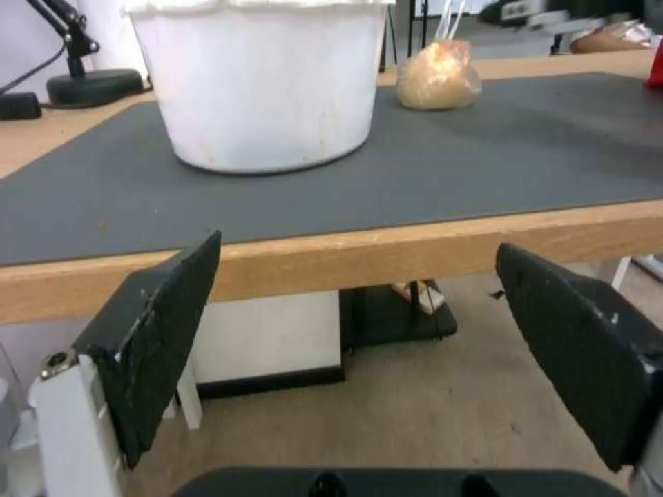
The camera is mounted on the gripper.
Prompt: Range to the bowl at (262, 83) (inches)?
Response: Approximately 9.7in.

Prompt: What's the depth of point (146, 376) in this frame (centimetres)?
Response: Approximately 8.3cm.

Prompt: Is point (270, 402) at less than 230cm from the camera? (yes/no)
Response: Yes.

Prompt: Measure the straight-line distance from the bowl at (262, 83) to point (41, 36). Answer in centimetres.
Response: Approximately 73.7cm.

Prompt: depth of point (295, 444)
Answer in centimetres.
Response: Approximately 100.5cm.

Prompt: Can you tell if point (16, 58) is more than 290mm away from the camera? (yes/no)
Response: Yes.

